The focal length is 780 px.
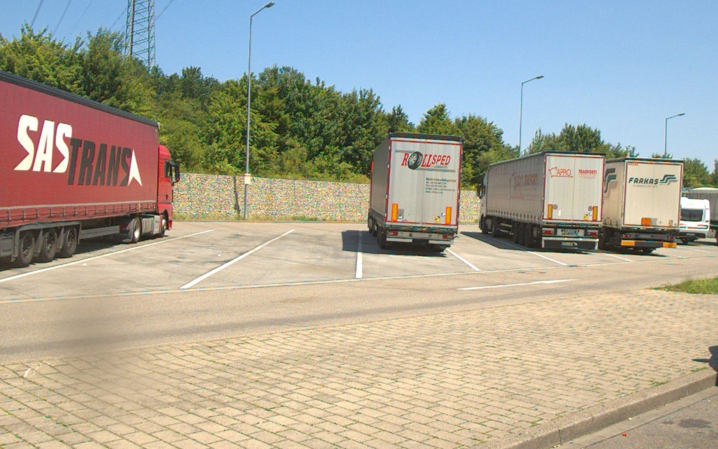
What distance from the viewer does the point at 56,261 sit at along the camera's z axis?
19431 millimetres

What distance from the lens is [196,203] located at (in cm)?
4632

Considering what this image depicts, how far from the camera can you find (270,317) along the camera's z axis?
11.1 meters

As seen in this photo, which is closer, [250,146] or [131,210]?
[131,210]

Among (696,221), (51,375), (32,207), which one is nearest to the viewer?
(51,375)

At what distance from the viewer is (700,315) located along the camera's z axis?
11494 millimetres

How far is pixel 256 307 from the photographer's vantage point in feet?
41.1

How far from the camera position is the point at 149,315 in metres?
11.3

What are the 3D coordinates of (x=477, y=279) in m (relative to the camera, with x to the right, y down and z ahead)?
(2.88, 1.28, 18.74)

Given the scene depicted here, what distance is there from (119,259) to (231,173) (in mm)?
30129

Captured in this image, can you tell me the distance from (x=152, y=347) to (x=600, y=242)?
2725 centimetres

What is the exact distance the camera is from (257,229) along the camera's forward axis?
39.5 m

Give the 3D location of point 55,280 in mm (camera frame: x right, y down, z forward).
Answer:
(-6117, 1078, 15797)

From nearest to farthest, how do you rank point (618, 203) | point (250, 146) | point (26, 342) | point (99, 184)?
point (26, 342), point (99, 184), point (618, 203), point (250, 146)

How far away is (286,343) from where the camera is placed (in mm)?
8199

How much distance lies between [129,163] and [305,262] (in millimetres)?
6935

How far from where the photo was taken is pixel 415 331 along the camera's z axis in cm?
930

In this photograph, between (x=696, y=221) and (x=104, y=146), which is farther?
(x=696, y=221)

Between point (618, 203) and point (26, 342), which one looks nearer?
point (26, 342)

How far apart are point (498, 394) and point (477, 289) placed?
32.1 feet

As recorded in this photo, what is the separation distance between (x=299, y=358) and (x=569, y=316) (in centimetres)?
498

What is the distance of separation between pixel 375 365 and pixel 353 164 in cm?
5394

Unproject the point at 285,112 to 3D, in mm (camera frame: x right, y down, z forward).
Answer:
(-5389, -7878, 56983)
